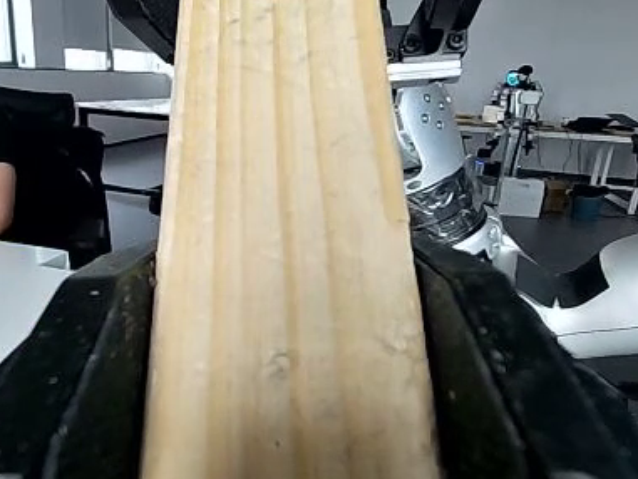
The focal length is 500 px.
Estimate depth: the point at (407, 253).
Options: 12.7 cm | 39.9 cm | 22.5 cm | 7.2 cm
7.2 cm
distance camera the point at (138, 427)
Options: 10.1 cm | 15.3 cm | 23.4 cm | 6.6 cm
6.6 cm
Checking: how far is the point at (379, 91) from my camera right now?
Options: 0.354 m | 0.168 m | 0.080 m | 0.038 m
0.080 m
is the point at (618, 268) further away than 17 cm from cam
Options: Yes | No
Yes
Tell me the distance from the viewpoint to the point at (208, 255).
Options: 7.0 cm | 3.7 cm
7.0 cm
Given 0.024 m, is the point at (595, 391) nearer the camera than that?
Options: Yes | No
No
